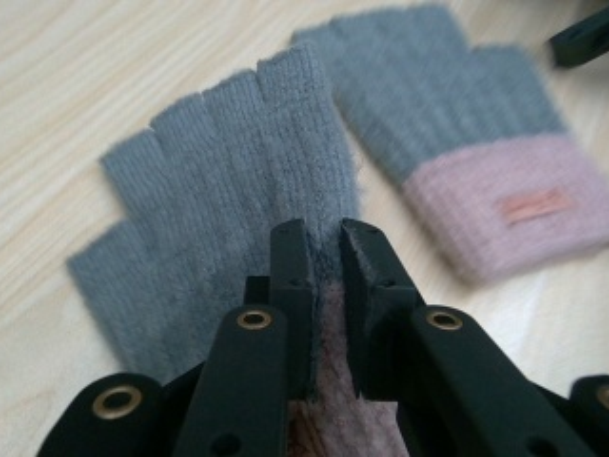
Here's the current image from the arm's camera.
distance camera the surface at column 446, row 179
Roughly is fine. It's roughly 17 centimetres from the lens.
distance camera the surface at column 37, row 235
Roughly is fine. It's roughly 15 centimetres from the lens.
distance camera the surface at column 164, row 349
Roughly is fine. It's roughly 13 centimetres from the lens.
